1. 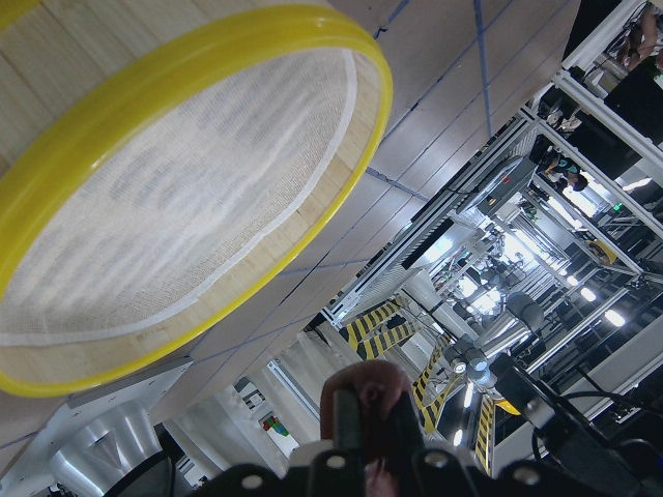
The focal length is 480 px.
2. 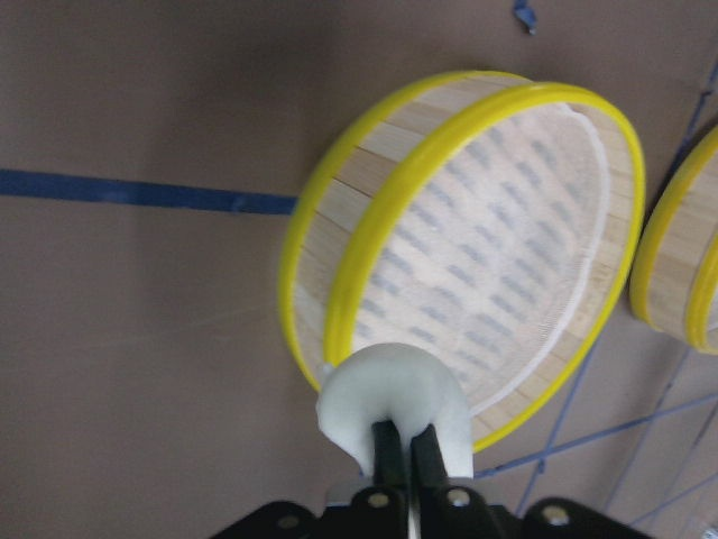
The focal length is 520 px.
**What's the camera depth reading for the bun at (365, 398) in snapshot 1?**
~6.0 in

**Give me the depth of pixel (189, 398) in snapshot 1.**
~42.7 in

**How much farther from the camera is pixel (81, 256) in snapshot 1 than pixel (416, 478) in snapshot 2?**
3.7 in

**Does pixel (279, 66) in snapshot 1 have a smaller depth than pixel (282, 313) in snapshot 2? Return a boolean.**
true

